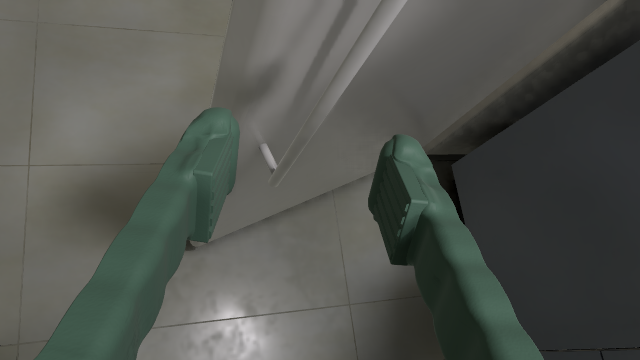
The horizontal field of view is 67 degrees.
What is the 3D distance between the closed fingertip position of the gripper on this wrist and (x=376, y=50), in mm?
271

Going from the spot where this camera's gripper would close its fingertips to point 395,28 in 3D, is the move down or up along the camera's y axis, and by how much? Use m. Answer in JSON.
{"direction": "up", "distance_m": 0.119}

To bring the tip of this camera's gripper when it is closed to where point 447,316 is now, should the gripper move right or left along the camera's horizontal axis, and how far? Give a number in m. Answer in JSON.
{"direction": "right", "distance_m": 0.037}

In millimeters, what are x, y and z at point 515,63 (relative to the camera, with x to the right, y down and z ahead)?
(297, -177, 728)

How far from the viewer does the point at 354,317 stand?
0.994 meters

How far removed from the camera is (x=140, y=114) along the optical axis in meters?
1.000

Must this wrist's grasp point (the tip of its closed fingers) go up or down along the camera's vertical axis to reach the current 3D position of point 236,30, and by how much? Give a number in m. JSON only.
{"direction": "up", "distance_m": 0.102}

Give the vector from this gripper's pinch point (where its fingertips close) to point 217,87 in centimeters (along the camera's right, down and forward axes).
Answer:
(-8.7, -7.7, 25.3)

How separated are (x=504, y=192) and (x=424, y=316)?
329mm

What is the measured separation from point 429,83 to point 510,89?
34.2 centimetres

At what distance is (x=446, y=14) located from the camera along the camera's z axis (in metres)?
0.419

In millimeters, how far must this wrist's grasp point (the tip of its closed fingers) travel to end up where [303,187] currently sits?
670

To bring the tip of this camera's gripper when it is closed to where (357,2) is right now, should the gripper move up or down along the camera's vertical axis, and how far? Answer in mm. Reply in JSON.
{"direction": "up", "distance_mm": 114}

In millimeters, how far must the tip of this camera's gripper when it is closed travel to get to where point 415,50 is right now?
328

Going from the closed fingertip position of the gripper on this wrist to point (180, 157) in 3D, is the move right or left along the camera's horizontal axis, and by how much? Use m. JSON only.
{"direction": "left", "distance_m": 0.037}

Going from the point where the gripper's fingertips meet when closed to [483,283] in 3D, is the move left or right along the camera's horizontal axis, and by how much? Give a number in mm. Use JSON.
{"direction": "right", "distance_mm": 44}

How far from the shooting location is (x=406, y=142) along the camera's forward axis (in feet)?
0.543

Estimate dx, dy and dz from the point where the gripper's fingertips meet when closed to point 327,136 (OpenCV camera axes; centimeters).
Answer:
(1.4, -4.9, 43.0)

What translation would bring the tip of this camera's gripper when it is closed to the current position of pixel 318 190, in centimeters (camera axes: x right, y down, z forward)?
(0.2, 2.7, 77.2)

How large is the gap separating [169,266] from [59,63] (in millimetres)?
1028
